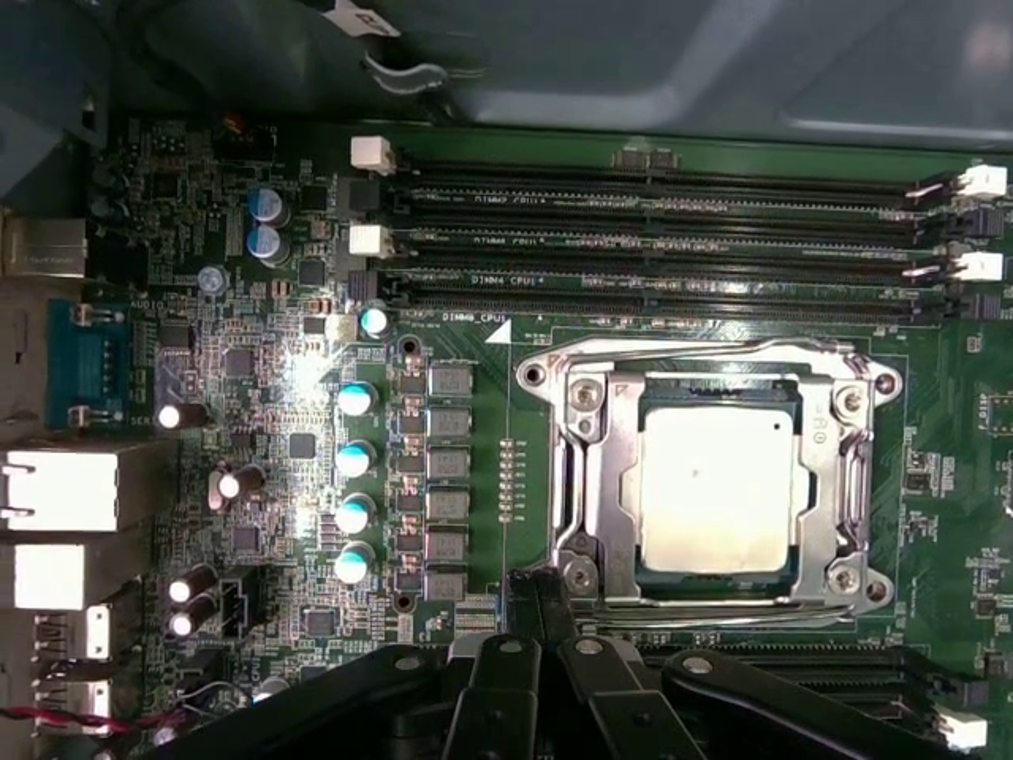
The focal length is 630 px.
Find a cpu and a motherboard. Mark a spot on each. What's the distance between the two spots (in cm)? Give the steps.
Cpu: at (716, 488), depth: about 16.1 cm
Motherboard: at (238, 315), depth: about 16.1 cm
Offset in the image plane: about 13.1 cm
Depth offset = 16.1 - 16.1 = 0.0 cm
Distance = sqrt(offset in the image plane^2 + depth offset^2) = sqrt(13.1^2 + 0.0^2) = 13.1 cm
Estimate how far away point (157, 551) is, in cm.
16.2
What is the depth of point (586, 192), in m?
0.16
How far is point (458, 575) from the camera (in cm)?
15.9
